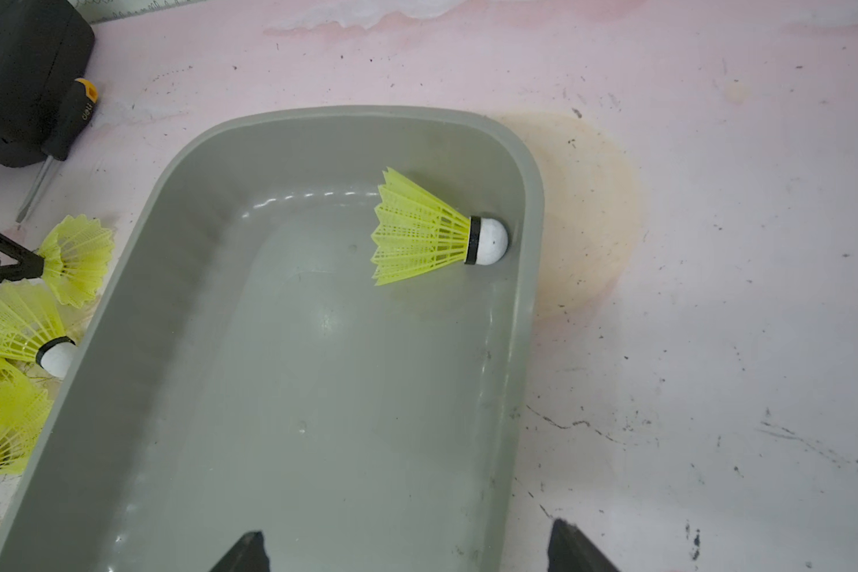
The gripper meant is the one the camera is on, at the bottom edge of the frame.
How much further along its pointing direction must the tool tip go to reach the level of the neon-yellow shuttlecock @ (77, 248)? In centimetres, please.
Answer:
26.9 centimetres
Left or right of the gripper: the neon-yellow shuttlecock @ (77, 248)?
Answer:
Left
